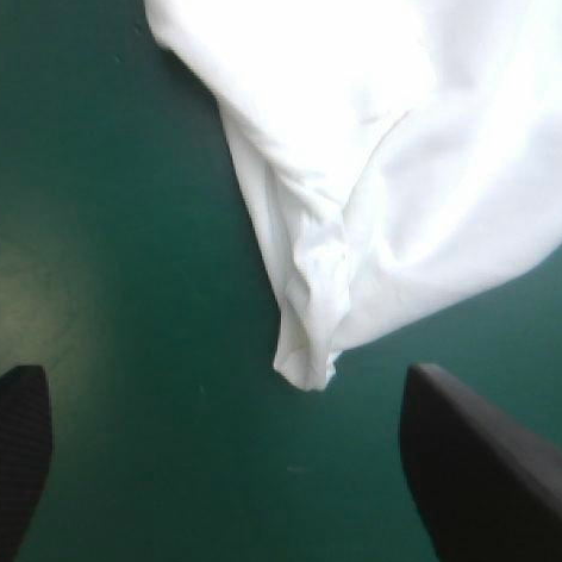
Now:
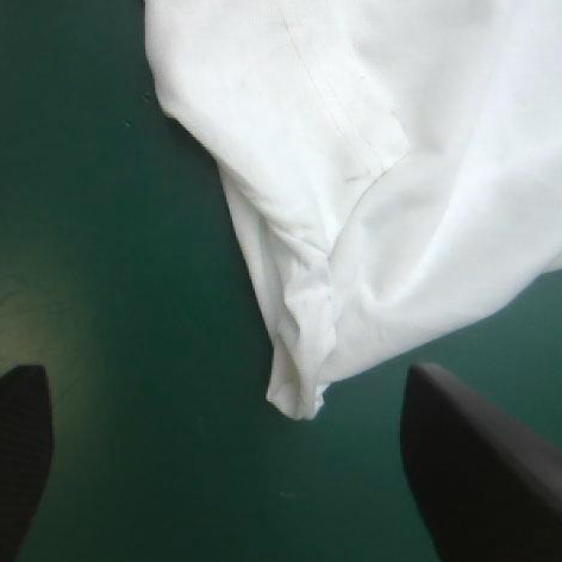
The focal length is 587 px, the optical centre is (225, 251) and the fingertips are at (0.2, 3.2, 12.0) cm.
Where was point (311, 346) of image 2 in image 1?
[323, 310]
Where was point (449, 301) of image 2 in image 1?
[475, 260]
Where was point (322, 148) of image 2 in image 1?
[337, 83]
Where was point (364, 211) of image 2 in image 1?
[384, 157]
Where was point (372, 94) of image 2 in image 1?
[397, 19]
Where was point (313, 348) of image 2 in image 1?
[325, 312]
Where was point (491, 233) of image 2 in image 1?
[525, 183]
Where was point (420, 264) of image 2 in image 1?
[445, 218]
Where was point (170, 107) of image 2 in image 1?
[164, 35]
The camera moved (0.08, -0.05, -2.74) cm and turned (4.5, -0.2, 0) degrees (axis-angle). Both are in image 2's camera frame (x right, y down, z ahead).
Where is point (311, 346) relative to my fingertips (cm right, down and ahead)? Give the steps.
Match in image 1: (323, 310)
Lens distortion: small
With the camera's turn undone = (323, 310) rotated by (-4.5, 0.2, 0) degrees = (326, 357)
Disparity in x = 326 - 311 = 15 px
Pixels from centre = 326 - 225 = 101 px
Depth = (focal length · move right - pixels from centre · move ahead) / disparity = (587 · 0.08 - 101 · (-2.74)) / 15 = (46.96 - (-276.74)) / 15 = 323.7 / 15 = 21.6 cm
Right of the camera = (x - centre x) · depth / focal length = (311 - 225) · 21.6 / 587 = 3.2 cm
Down from the camera = (y - centre y) · depth / focal length = (346 - 251) · 21.6 / 587 = 3.5 cm
Offset = (right, down, depth) - fingertips = (3.2, 3.5, 21.6) - (0.2, 3.2, 12.0) = (3.0, 0.3, 9.6) cm
Would closing now pinch that exact spot? no
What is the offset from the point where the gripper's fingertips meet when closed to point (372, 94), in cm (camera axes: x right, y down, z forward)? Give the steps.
Match in image 1: (397, 19)
Lens distortion: small, but the shift is too small to rely on once the turn is undone
Estimated depth ≈ 25.7 cm
Right of the camera = (x - centre x) · depth / focal length = (372 - 225) · 25.7 / 587 = 6.4 cm
Down from the camera = (y - centre y) · depth / focal length = (94 - 251) · 25.7 / 587 = -6.9 cm
Offset = (right, down, depth) - fingertips = (6.4, -6.9, 25.7) - (0.2, 3.2, 12.0) = (6.2, -10.1, 13.7) cm
Would closing now pinch that exact spot? no
